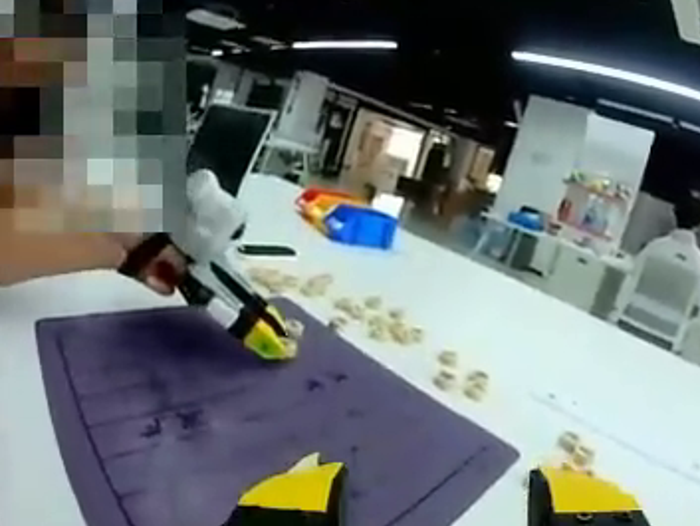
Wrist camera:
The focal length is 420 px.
What's the depth of pixel <221, 439> in this frame? Roughly is fine.
31 centimetres.
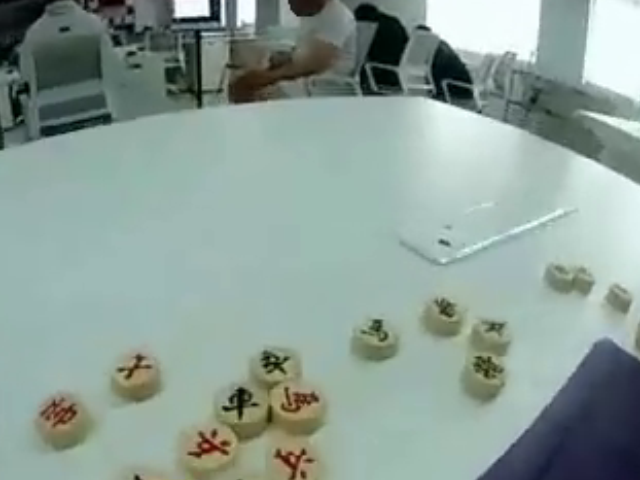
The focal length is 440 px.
What's the depth of pixel <389, 270> in this frame? Roughly is fine.
32 centimetres.
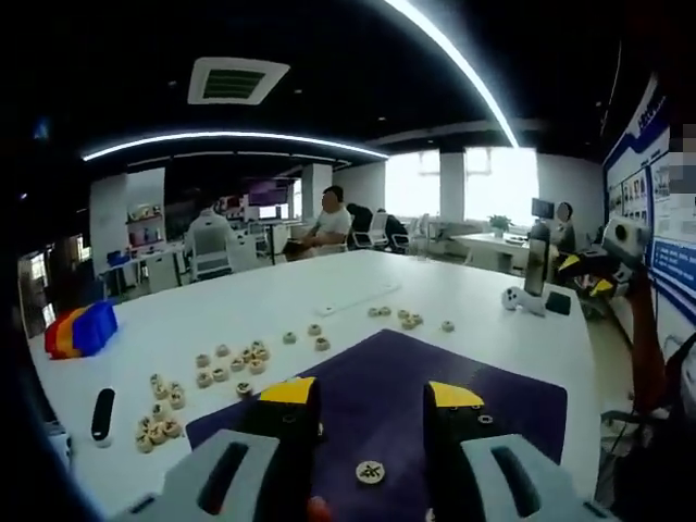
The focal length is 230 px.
What's the depth of pixel <536, 158> in this frame? Roughly is fine.
307 centimetres.
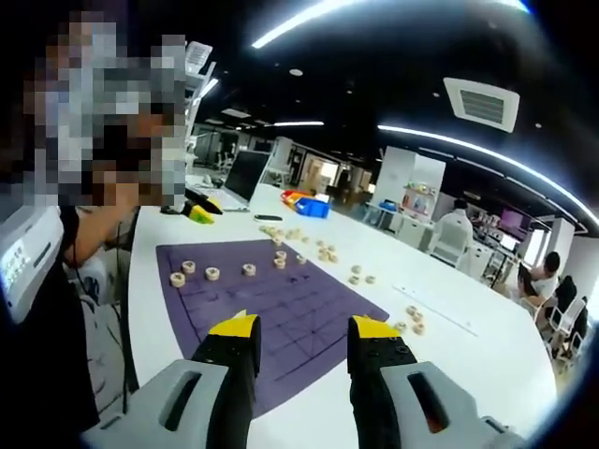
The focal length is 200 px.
What's the depth of pixel <208, 96> in this frame? Roughly is fine.
387 centimetres.
